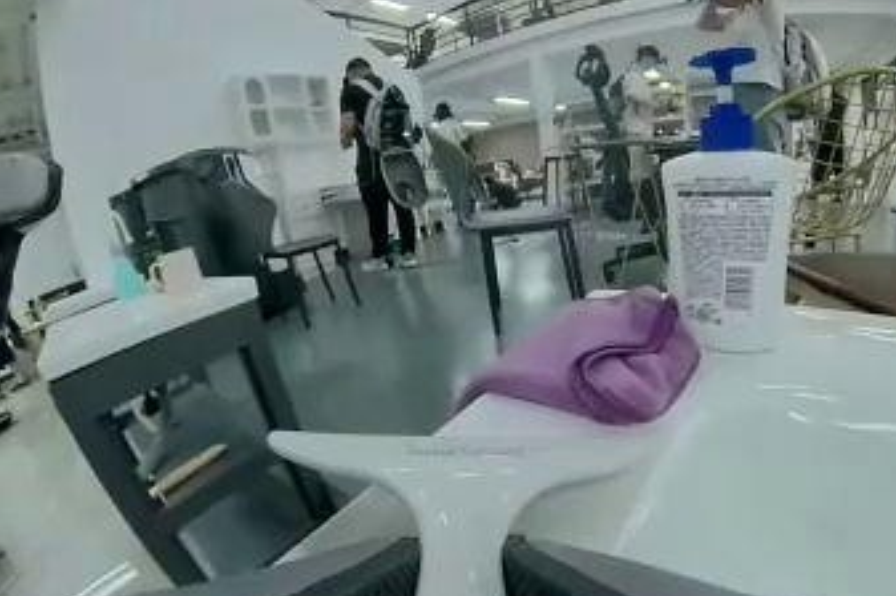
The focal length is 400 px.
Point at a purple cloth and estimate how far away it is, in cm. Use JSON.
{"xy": [596, 368], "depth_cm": 19.1}
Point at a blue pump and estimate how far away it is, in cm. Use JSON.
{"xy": [727, 129], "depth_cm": 17.9}
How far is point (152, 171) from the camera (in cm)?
172.2
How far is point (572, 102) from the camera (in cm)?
508.4
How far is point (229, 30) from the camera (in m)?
2.492
